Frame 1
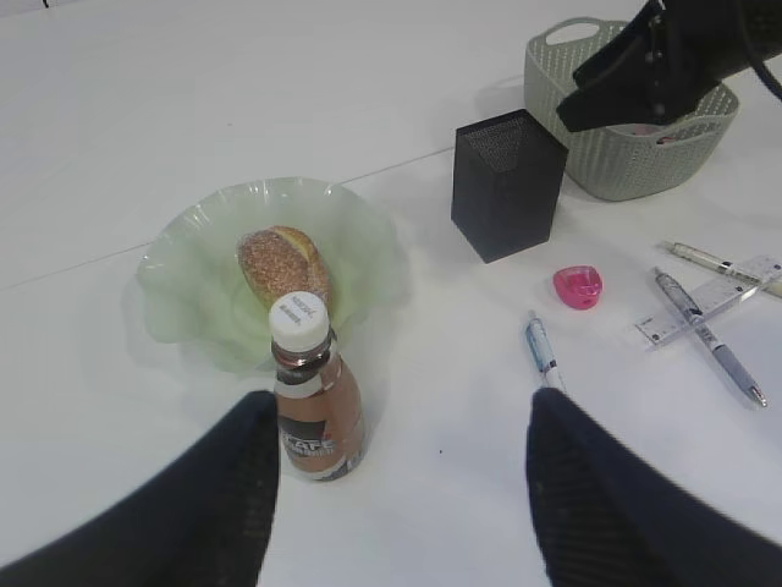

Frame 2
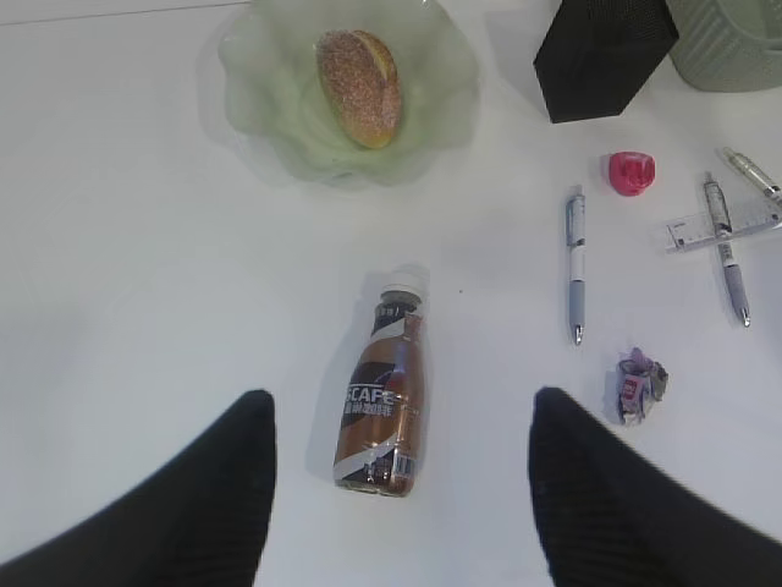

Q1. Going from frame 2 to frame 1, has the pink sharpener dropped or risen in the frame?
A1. dropped

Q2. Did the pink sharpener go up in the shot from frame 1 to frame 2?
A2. yes

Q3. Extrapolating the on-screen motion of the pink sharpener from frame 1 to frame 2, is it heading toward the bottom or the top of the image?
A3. the top

